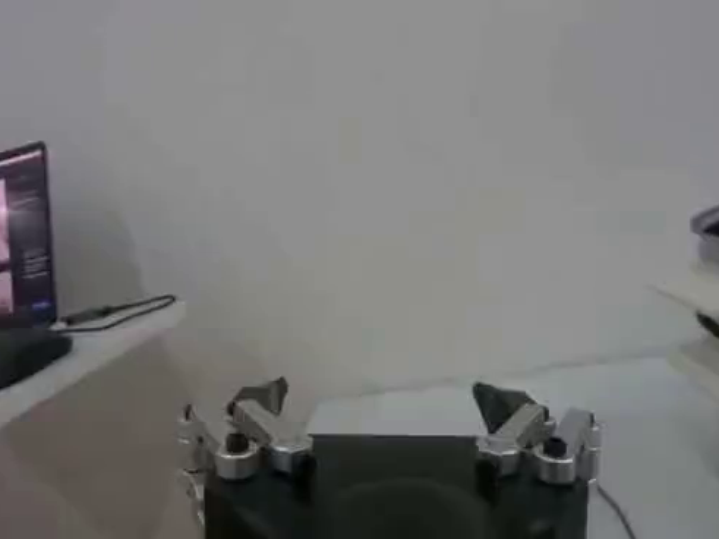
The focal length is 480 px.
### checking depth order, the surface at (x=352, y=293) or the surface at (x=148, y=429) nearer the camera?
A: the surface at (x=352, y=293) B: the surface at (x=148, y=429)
A

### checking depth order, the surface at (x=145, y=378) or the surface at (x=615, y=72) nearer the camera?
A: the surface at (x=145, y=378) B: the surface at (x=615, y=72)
B

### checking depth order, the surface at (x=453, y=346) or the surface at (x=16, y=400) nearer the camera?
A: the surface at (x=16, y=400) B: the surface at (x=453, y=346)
A

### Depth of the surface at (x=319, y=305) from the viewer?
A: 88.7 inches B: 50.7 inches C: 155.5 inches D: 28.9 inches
D

